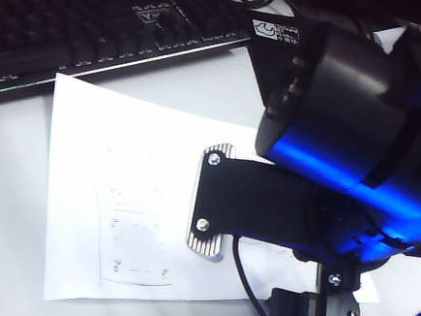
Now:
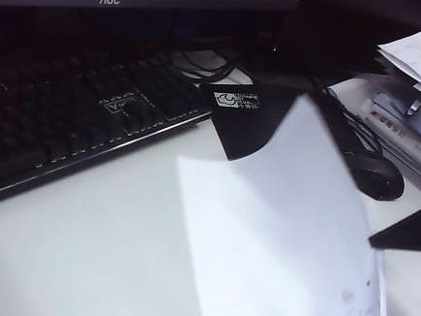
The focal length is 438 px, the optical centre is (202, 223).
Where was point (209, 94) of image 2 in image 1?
[248, 20]
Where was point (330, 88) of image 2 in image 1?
[375, 34]
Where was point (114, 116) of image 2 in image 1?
[146, 26]
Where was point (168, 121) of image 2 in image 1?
[203, 41]
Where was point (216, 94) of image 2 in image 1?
[255, 22]
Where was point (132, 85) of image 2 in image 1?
out of view
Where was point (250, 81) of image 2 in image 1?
[291, 13]
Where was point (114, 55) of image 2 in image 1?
out of view
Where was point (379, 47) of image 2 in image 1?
out of view
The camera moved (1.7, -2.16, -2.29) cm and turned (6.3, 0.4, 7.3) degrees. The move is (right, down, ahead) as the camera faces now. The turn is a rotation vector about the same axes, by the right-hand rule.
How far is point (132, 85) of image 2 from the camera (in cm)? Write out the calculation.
Match in image 1: out of view, so can't triangulate
Estimated depth ≈ 53.6 cm
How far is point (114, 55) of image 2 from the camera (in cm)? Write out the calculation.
Match in image 1: out of view, so can't triangulate
Estimated depth ≈ 54.9 cm
